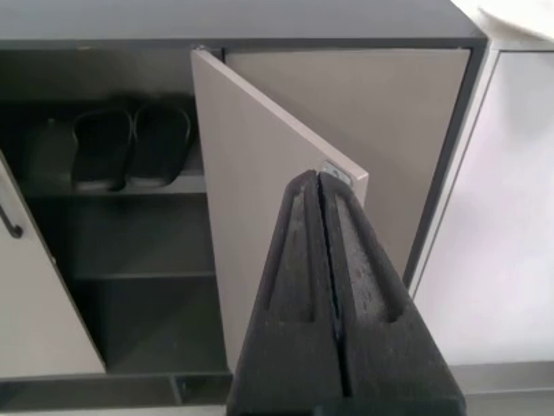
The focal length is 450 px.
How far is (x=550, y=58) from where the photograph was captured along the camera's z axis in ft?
1.215

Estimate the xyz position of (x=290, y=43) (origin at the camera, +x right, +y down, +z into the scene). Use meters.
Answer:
(0.011, -0.131, 0.354)

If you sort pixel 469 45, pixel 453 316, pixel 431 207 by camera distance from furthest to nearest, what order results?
1. pixel 453 316
2. pixel 431 207
3. pixel 469 45

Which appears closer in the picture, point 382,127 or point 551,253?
point 382,127

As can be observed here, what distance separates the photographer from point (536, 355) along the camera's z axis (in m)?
0.747

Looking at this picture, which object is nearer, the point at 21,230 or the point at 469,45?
the point at 469,45

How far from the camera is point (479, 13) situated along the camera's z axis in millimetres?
401

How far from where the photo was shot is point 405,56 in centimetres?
36.7

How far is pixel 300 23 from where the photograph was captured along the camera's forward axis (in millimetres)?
372

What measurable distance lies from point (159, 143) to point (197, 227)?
217mm

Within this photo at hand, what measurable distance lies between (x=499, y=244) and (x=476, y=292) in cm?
9.8

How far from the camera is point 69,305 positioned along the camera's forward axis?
590mm

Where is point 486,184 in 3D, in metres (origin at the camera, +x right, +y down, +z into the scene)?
(0.221, -0.025, 0.468)

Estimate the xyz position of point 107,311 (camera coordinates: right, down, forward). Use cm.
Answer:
(-29.8, 18.2, 78.6)

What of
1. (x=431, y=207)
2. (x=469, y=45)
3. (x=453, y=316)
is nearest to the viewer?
(x=469, y=45)

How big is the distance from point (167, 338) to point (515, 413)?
0.651 metres

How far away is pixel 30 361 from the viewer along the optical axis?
0.683 meters

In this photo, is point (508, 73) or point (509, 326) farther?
point (509, 326)

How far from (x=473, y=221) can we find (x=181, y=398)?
589 millimetres

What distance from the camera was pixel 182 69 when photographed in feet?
2.051

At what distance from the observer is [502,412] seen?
820 millimetres

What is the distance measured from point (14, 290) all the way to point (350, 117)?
1.528 ft

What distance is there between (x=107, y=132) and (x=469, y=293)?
520mm
